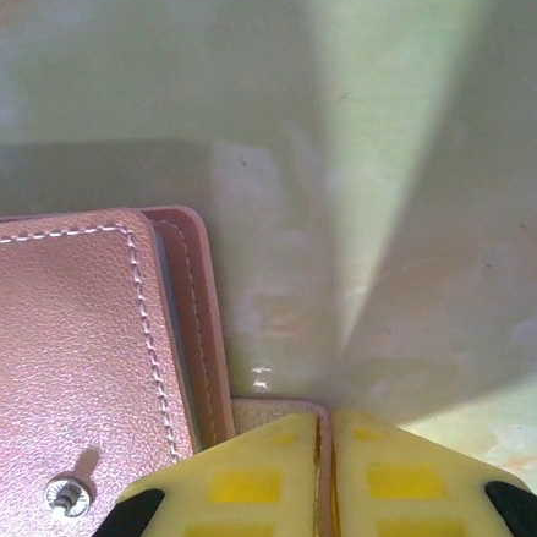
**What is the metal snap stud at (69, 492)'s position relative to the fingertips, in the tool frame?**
left by 4.9 cm, down by 0.8 cm, back by 0.7 cm

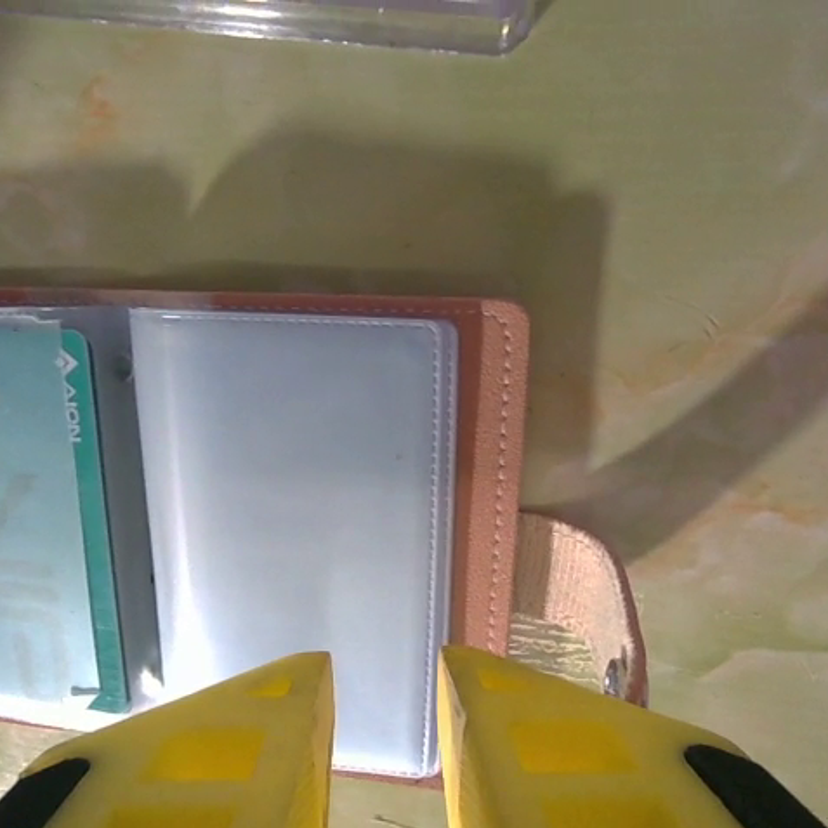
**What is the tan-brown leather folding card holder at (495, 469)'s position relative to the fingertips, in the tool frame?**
right by 2.1 cm, up by 1.1 cm, forward by 4.0 cm

